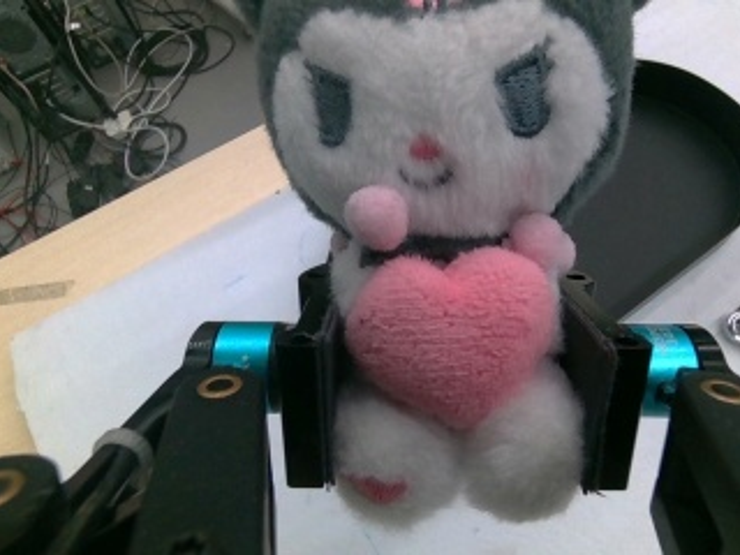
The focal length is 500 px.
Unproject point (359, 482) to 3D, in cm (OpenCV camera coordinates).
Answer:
(-0.2, 3.2, 7.8)

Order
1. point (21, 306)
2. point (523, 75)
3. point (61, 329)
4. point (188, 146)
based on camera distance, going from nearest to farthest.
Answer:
point (523, 75)
point (61, 329)
point (21, 306)
point (188, 146)

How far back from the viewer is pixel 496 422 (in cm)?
7.5

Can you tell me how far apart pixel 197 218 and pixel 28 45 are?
109.6 cm

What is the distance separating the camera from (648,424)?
25.7cm

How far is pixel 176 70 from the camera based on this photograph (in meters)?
1.403

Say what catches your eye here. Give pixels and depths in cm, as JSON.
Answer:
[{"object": "grey-hooded white plush doll", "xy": [447, 174], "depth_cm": 7.7}]

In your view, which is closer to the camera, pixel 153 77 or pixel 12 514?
pixel 12 514

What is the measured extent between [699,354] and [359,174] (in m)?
0.064

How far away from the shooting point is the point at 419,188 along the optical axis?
0.259 feet

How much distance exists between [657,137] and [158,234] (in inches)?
14.28

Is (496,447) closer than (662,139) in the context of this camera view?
Yes

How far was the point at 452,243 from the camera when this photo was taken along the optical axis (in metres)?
0.083

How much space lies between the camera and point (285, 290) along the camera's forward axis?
317 mm

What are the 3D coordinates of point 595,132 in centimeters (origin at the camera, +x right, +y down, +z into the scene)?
(3.5, -2.3, 7.7)

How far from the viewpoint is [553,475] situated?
73 millimetres

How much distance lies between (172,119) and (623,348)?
4.714 feet

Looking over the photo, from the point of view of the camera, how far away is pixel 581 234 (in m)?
0.312
